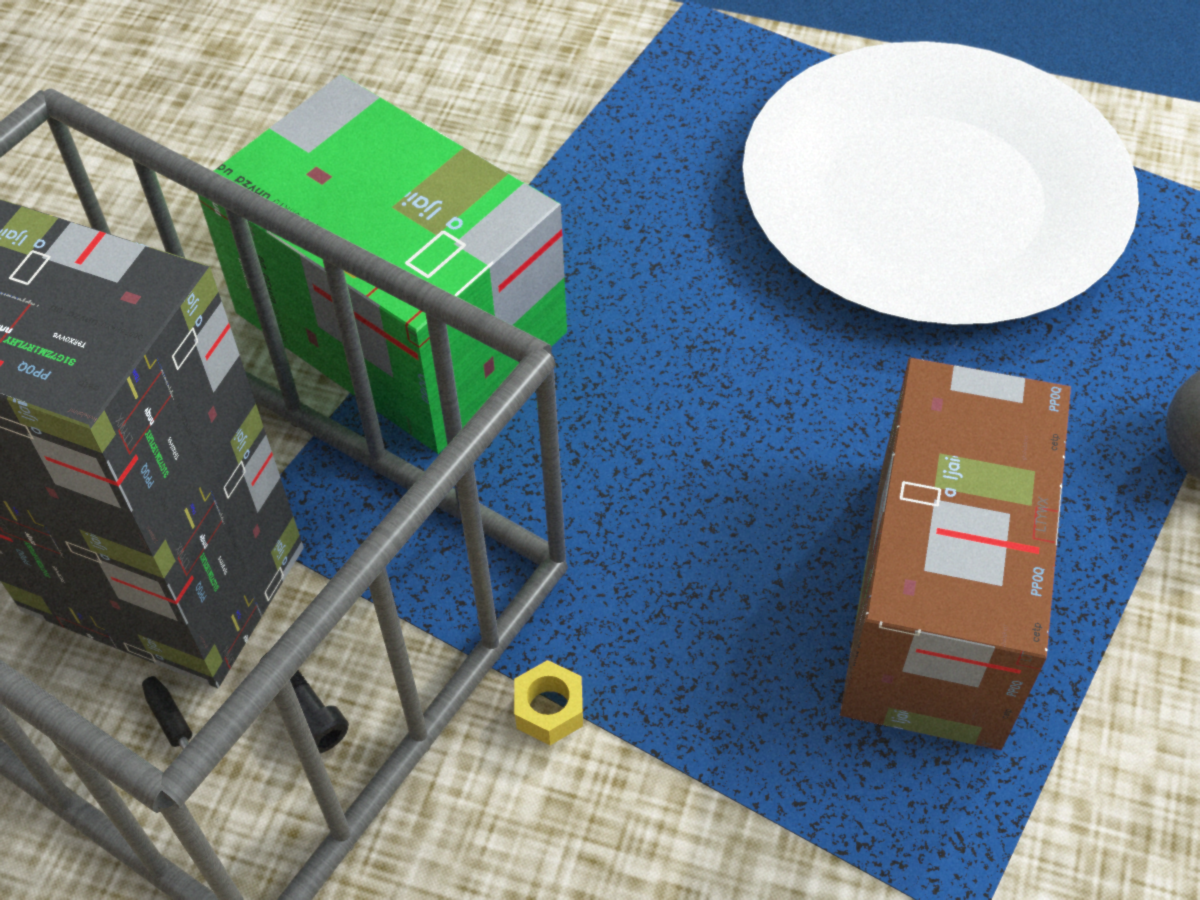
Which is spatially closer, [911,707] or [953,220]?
[911,707]

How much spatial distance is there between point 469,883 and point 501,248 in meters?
0.247

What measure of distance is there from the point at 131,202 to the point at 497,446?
0.239 metres

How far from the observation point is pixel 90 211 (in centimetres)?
63.9

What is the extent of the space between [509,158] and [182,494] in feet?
1.014

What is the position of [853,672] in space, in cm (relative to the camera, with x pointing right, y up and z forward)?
(9.3, -8.1, 56.3)

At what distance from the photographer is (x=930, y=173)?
75.4 centimetres

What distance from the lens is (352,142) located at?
0.657 m

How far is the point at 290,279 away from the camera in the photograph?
2.116 ft

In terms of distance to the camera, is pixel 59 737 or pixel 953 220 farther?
pixel 953 220

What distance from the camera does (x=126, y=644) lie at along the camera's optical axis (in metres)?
0.606

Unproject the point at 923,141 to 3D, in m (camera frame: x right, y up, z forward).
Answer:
(0.161, 0.154, 0.767)

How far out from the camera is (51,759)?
590mm

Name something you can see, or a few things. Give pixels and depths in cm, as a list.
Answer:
- box [960,555]: 54.5 cm
- plate [940,182]: 75.0 cm

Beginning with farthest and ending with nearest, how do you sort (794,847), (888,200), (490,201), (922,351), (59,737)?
(888,200)
(922,351)
(490,201)
(794,847)
(59,737)

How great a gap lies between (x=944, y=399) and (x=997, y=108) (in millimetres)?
251

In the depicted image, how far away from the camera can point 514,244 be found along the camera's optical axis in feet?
2.045

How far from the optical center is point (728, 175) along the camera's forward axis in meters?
0.761
